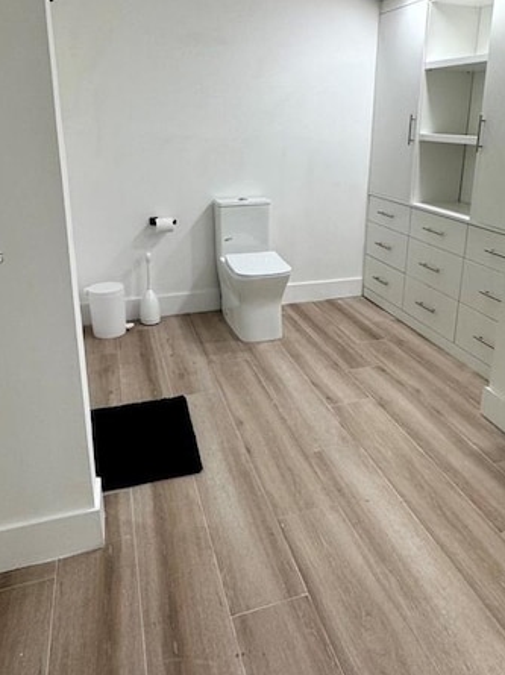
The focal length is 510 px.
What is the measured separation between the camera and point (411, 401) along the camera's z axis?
8.60 ft

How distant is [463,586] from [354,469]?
597 mm

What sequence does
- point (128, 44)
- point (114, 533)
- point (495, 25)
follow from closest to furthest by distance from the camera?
point (114, 533)
point (495, 25)
point (128, 44)

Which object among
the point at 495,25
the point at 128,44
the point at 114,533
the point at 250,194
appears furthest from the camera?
the point at 250,194

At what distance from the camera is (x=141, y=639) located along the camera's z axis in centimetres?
157

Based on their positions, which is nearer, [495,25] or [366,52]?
[495,25]

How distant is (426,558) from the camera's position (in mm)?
1772

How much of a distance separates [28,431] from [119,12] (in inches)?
99.9

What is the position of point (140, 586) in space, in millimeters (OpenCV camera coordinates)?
(-329, 732, 1727)

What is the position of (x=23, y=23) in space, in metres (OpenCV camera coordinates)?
(-0.57, -0.79, 1.20)

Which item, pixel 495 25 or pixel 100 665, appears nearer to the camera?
pixel 100 665

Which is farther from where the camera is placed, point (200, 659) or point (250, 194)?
point (250, 194)

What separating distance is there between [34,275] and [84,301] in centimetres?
209

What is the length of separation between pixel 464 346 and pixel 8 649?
8.15 feet

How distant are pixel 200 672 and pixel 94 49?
121 inches

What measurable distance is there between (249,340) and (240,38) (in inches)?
77.6

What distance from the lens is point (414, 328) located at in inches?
135

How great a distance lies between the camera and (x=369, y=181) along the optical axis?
3666 mm

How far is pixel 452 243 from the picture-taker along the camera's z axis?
2.89 m

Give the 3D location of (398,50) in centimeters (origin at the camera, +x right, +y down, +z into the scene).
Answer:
(99, -194, 307)

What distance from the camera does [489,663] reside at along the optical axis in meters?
1.47

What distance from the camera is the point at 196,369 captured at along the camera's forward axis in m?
2.96

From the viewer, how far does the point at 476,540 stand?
1832 millimetres
